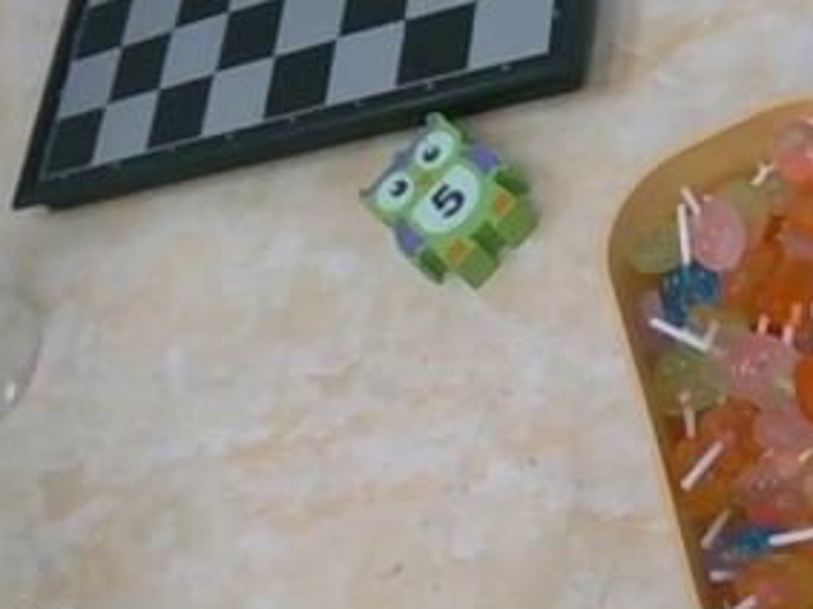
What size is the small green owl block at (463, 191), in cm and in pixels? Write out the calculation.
Physical span ≈ 5.3 cm
Opposite edges: (406, 254), (498, 155)
Span in pixels = √((498 - 406)² + (254 - 155)²) = 135 px
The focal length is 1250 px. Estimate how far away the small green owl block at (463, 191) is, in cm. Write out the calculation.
Distance from the camera = focal length × physical span / span in pixels = 1250 × 5.3 / 135 = 49.1 cm
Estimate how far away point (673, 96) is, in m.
0.48
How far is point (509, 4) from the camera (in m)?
0.51
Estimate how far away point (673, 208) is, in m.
0.42
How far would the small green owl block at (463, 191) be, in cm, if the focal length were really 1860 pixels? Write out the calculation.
Distance from the camera = focal length × physical span / span in pixels = 1860 × 5.3 / 135 = 73.0 cm
